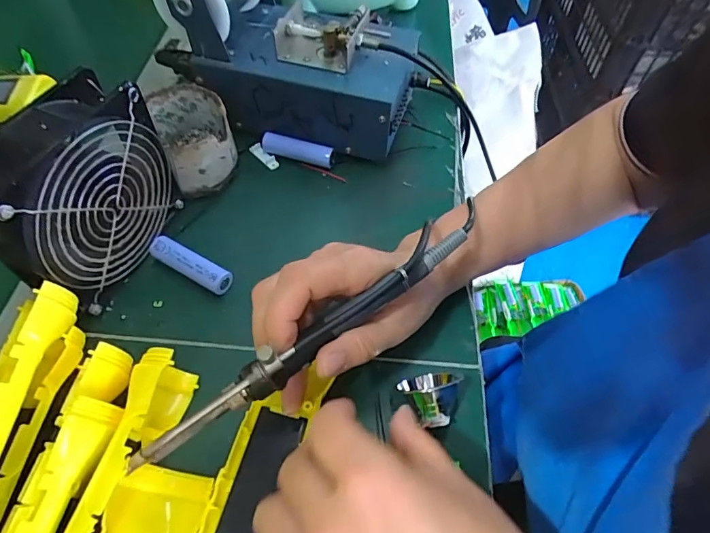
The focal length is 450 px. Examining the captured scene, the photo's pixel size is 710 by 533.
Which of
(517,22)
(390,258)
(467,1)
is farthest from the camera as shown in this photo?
(517,22)

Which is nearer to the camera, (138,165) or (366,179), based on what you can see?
(138,165)

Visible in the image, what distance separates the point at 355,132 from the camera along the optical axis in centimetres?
38.7

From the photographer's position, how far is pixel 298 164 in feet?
1.337

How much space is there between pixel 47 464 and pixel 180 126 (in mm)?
292

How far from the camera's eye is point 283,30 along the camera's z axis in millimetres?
377

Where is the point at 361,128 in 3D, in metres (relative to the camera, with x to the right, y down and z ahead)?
(0.006, -0.118, 0.382)

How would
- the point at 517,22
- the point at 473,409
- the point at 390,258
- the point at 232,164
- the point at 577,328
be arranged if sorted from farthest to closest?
the point at 517,22, the point at 232,164, the point at 473,409, the point at 390,258, the point at 577,328

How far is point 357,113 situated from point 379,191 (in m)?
0.069

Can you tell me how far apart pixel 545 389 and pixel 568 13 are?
1.343 meters

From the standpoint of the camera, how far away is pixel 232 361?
30.3 centimetres

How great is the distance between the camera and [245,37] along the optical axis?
0.385m

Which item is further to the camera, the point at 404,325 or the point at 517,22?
the point at 517,22

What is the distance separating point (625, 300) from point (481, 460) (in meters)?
0.134

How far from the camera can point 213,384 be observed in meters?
0.294

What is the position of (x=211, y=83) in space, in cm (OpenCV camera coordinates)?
(-12.3, -15.7, 38.4)

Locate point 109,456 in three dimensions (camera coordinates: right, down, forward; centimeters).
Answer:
(-12.5, 9.7, 22.8)

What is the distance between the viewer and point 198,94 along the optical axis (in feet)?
1.245

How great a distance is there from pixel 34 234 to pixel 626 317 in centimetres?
30.2

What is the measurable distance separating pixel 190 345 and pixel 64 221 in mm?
108

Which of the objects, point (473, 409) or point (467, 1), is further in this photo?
point (467, 1)

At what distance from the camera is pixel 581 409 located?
0.686ft

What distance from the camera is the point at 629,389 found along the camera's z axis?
0.184 m
